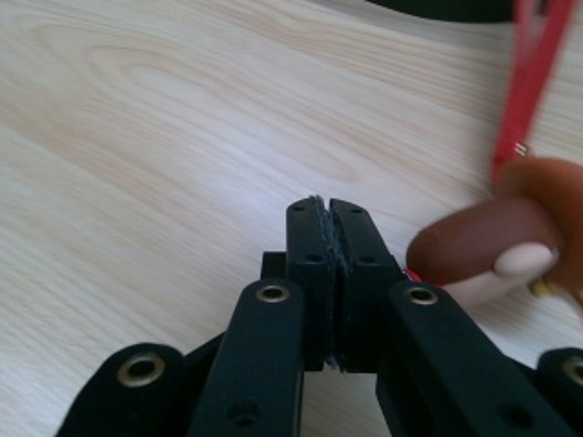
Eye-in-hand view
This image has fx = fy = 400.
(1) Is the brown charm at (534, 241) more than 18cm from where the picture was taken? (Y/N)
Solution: N
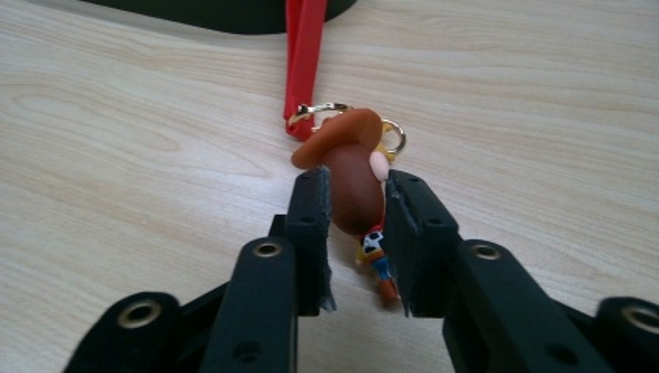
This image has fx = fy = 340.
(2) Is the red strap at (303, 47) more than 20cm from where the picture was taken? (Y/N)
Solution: N
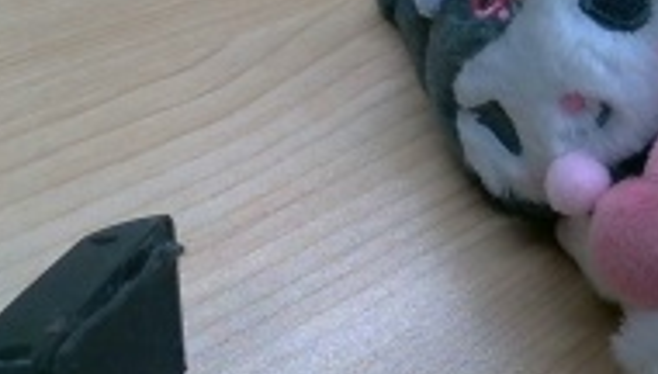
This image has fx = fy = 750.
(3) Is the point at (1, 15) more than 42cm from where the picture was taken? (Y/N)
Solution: N
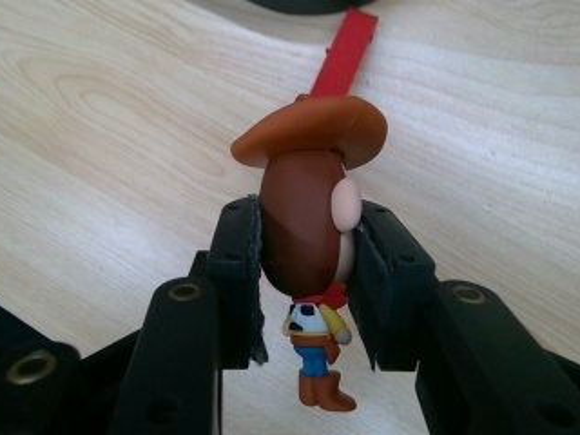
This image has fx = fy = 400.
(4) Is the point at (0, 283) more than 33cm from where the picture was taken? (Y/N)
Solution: N
